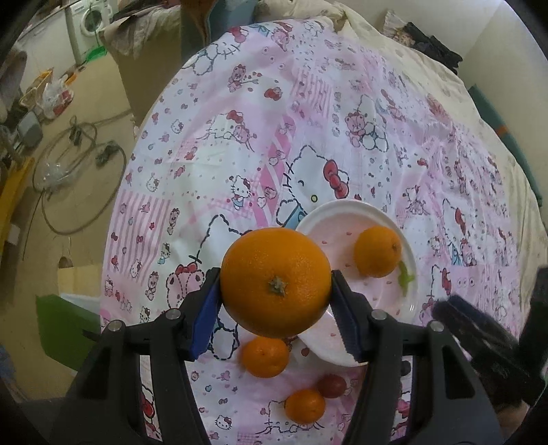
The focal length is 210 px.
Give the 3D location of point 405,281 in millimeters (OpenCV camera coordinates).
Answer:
(179, 85, 242)

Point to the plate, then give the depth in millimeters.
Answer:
(346, 210), 251 millimeters

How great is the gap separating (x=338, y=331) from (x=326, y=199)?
164 millimetres

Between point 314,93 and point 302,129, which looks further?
point 314,93

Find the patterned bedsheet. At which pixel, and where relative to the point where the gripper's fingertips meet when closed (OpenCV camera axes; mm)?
(239, 143), offset (-42, -125, 108)

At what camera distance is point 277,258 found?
0.10 meters

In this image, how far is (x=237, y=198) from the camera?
21.5cm

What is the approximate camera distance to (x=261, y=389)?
0.16 m

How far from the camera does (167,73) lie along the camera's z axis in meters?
0.45

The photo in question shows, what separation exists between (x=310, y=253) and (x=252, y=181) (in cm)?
14.7

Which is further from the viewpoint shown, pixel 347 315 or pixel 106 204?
pixel 106 204

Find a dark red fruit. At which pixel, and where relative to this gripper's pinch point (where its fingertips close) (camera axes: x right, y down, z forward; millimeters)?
(331, 386), offset (59, 140, 34)

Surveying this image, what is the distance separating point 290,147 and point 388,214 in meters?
0.17

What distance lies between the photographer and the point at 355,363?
174 mm

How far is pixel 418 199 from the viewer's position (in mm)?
313

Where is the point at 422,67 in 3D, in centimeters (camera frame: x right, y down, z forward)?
(78.3, -81.4, 69.0)

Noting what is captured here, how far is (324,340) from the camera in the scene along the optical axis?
192mm

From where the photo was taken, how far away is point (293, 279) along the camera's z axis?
9.2cm

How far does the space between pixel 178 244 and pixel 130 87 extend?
2.362 ft

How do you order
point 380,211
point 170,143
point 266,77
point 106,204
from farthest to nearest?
point 106,204 > point 266,77 > point 380,211 > point 170,143
